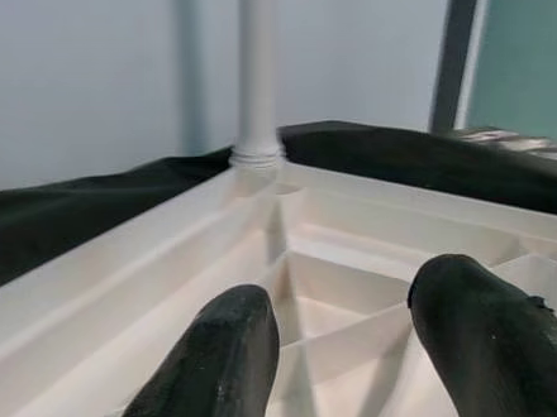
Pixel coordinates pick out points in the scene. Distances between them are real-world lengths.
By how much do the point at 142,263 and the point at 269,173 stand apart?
164 millimetres

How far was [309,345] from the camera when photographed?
0.253 meters

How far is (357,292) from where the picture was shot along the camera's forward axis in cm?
30.9

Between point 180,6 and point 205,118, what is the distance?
0.119 m

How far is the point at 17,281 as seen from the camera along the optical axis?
282 millimetres

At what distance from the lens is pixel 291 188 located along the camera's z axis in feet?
1.444

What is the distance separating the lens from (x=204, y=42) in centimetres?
57.0

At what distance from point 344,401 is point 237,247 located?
6.72 inches

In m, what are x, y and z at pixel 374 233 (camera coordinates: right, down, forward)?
(0.075, 0.020, 0.406)

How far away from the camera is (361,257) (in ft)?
1.241

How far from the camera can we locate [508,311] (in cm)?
7.2

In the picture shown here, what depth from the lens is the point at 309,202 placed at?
42.9 centimetres

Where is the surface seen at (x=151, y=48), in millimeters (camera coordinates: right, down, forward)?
(-128, -161, 537)

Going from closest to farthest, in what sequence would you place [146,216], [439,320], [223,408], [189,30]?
[223,408], [439,320], [146,216], [189,30]

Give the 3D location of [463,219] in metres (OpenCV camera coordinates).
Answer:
(0.139, 0.008, 0.383)

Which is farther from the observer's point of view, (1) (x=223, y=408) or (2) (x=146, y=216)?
(2) (x=146, y=216)

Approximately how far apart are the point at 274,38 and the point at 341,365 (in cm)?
29.6

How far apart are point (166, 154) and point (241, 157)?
0.493 feet

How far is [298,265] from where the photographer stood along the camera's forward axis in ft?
1.054

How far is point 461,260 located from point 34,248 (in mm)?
326

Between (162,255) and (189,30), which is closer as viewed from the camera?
(162,255)

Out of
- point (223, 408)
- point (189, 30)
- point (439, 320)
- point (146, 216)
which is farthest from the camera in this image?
point (189, 30)

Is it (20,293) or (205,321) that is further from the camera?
(20,293)
